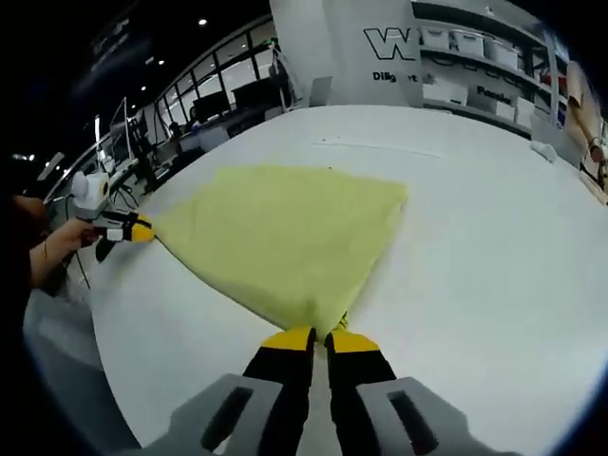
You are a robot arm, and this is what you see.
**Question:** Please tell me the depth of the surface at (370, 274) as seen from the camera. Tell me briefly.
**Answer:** About 15.3 cm from the camera.

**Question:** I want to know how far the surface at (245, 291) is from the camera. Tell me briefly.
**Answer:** Roughly 15.7 cm.

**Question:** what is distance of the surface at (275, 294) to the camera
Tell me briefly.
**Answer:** 14.7 cm.

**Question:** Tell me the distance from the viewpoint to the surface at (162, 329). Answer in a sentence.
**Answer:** It's 14.0 cm away.

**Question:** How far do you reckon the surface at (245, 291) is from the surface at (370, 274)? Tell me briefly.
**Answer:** Close to 10.4 cm.

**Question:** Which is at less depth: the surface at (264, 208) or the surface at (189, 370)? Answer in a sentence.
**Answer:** The surface at (189, 370) is nearer.

